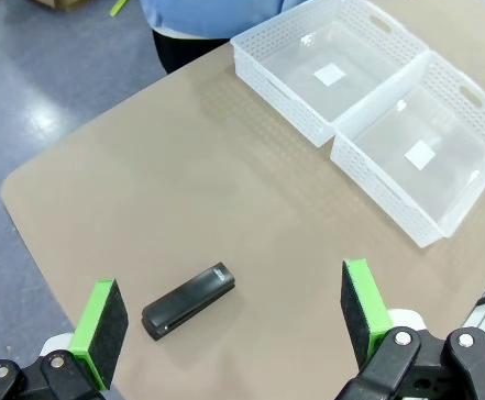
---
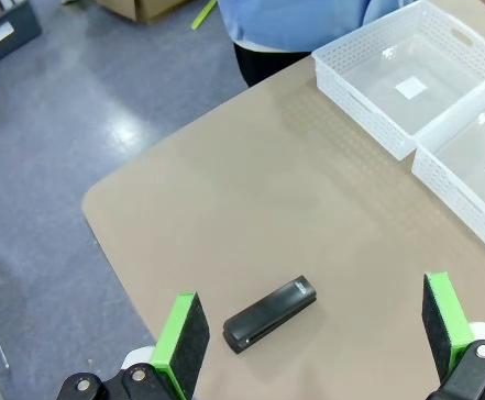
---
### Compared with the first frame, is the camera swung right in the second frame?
no

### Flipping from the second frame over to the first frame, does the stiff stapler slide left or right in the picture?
left

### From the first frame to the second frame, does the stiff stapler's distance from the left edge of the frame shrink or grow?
grow

